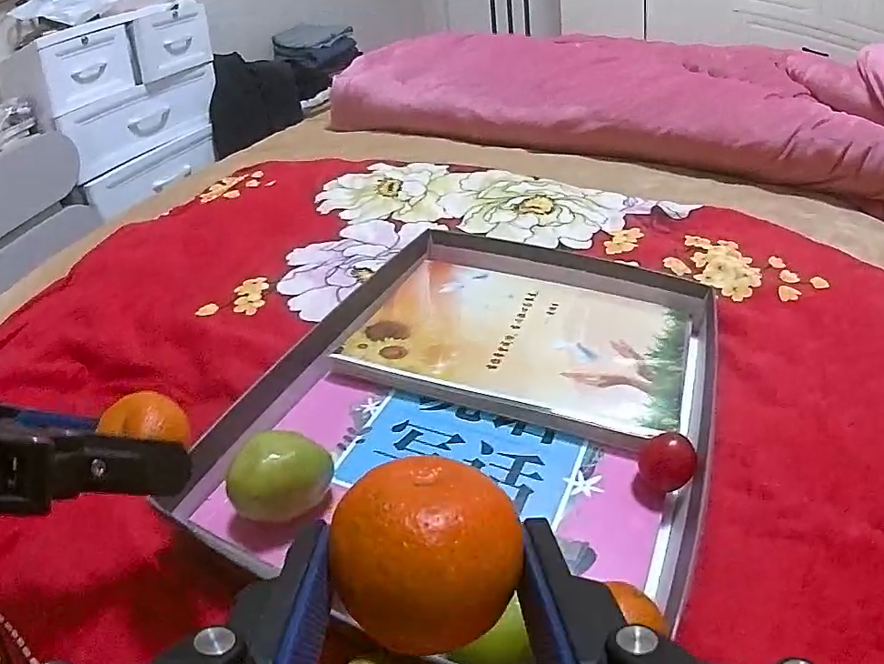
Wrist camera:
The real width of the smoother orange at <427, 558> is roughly 0.038 metres.
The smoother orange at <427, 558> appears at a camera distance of 0.097 metres.
